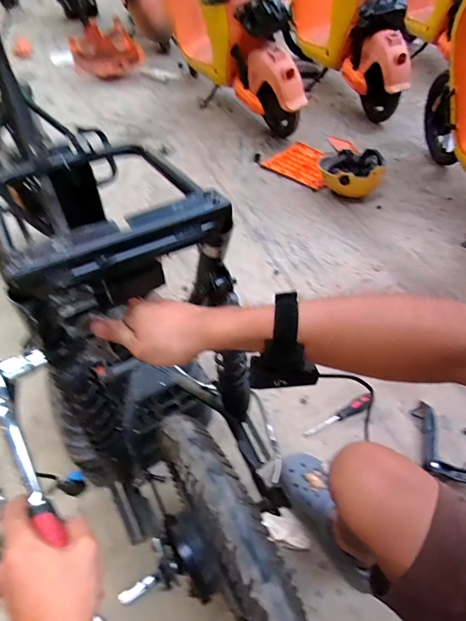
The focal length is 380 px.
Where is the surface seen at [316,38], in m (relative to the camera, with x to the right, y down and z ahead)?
(0.494, -1.615, 2.269)

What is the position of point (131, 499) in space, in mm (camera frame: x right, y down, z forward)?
(-155, 290, 585)

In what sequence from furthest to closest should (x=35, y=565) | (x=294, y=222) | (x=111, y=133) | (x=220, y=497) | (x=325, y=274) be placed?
(x=111, y=133)
(x=294, y=222)
(x=325, y=274)
(x=220, y=497)
(x=35, y=565)

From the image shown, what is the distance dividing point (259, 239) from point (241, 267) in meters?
0.184

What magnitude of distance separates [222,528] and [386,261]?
1.117 meters

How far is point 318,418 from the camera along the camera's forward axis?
922 mm

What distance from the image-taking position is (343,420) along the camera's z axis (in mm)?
917

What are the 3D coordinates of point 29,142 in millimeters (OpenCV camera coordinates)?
(-473, -391, 890)

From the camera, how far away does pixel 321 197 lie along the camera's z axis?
5.233ft

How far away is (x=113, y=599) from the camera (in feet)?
2.187

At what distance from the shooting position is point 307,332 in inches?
13.00

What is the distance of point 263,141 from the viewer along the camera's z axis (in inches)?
76.10

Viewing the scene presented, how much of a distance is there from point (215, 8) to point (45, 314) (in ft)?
5.755

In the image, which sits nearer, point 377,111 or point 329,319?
point 329,319

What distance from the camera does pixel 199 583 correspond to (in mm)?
522

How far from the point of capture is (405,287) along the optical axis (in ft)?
4.142

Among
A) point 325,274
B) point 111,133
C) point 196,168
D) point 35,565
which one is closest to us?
point 35,565

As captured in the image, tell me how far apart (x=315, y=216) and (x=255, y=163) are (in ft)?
1.424

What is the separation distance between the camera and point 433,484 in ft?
1.325

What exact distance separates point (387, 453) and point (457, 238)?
128.1 cm

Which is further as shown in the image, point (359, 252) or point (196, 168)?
point (196, 168)

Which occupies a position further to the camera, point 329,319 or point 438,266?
point 438,266

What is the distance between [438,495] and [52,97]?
2.697 metres
